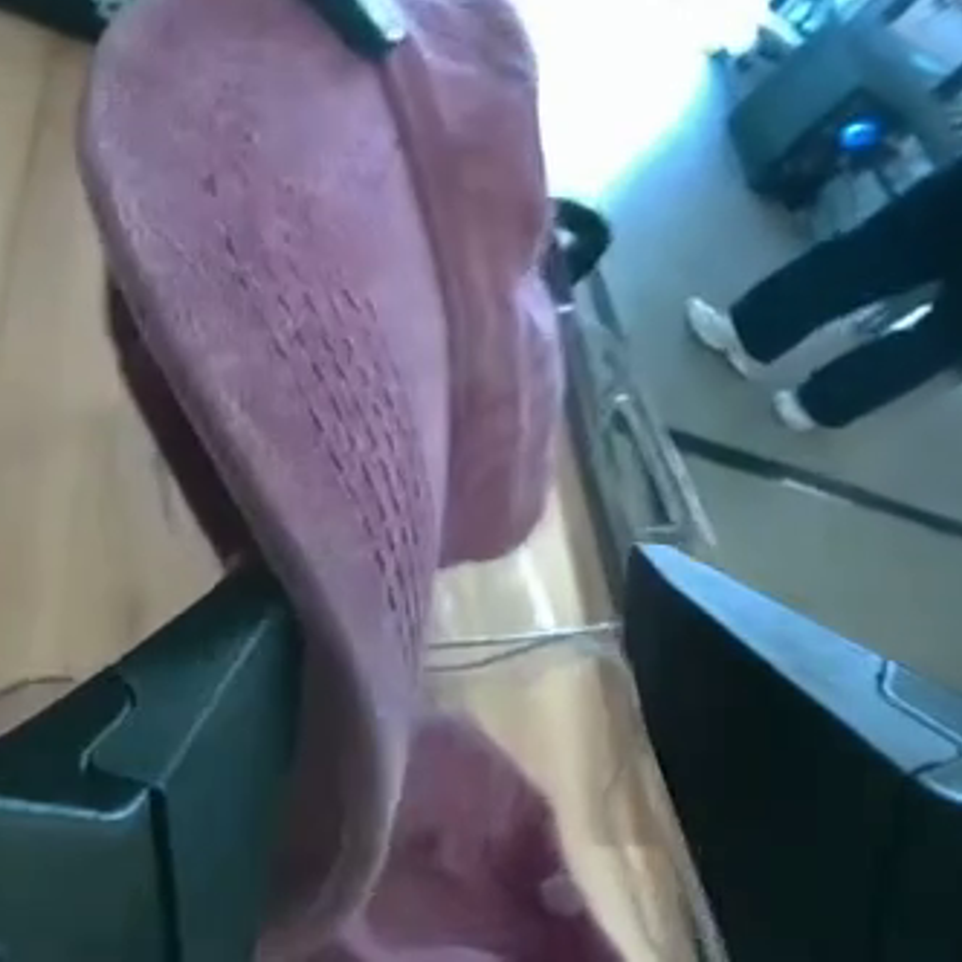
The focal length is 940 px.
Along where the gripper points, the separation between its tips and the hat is 3.0cm.
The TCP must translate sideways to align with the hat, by 2.0cm left.
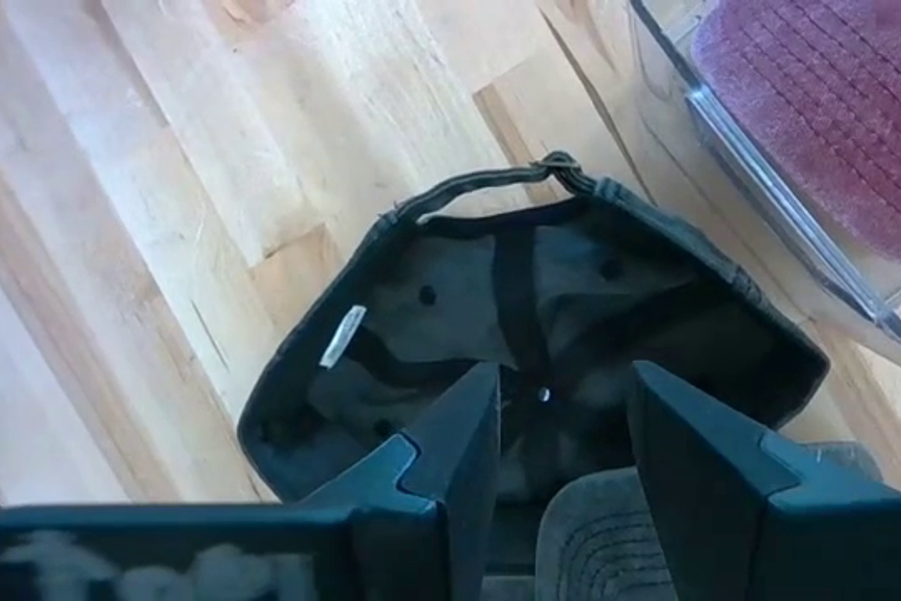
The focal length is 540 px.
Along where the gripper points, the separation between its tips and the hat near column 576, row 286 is 12.3cm.
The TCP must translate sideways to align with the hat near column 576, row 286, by 1.2cm right.
